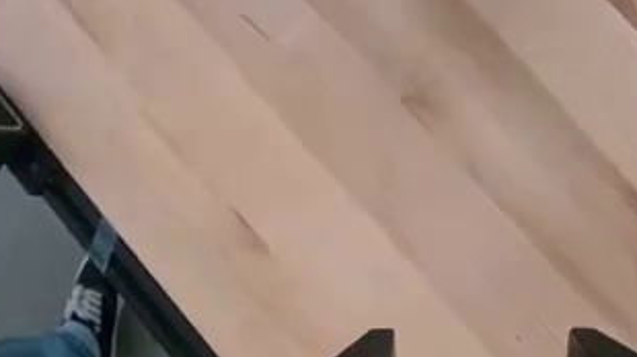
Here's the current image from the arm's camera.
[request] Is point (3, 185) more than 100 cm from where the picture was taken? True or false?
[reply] True
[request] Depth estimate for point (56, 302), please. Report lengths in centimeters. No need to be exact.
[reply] 139 cm
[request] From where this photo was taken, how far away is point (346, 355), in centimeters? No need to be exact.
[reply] 9 cm
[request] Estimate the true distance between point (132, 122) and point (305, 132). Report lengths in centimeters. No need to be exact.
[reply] 9 cm
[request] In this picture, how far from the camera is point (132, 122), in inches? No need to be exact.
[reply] 14 in
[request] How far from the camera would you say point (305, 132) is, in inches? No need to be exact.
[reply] 13 in
